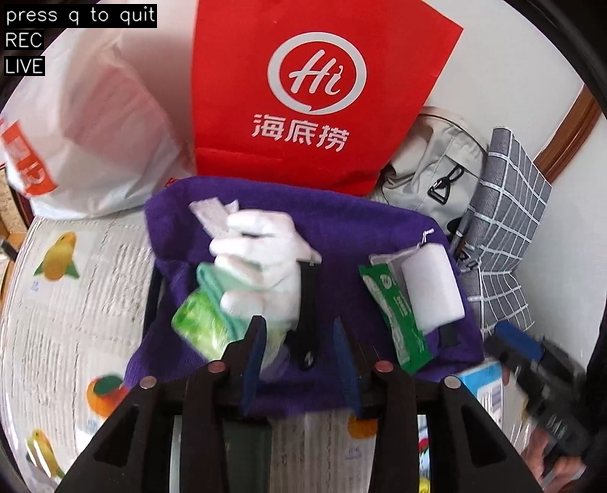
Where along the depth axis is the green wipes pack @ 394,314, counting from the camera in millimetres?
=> 218 mm
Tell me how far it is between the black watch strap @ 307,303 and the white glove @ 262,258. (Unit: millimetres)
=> 52 mm
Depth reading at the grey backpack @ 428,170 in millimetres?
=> 266 mm
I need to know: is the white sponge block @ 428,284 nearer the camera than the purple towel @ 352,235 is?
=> yes
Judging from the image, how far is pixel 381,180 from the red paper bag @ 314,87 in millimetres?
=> 210 mm
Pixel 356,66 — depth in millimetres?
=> 143 mm
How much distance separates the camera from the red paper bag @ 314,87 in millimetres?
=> 163 mm
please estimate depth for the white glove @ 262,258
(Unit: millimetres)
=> 187 mm
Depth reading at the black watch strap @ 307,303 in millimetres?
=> 191 mm
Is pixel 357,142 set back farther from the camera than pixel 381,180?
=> no
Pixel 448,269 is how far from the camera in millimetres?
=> 204 mm
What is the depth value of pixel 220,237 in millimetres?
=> 209 mm
